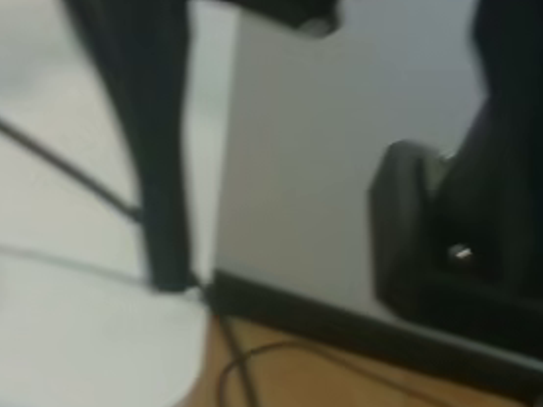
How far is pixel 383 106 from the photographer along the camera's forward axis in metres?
1.43

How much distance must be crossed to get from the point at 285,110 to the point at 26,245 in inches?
41.12

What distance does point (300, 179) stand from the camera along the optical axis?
4.955 feet

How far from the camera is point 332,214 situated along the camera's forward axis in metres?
1.54

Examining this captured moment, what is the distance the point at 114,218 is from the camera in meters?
0.45

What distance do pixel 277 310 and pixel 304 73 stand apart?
432mm

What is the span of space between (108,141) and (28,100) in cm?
3.5

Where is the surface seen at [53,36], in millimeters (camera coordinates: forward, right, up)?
(526, -94, 72)

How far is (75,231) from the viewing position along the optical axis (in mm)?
433

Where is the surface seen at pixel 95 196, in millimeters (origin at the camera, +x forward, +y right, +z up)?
(451, -67, 2)

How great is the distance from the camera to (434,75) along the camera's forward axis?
1.39 metres

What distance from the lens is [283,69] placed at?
1413 mm

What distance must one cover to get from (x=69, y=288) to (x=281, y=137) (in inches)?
42.28

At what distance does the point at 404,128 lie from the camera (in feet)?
4.74

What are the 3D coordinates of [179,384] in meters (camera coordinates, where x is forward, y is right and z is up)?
(0.397, -0.031, -0.061)

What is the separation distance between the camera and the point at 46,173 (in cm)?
45.2
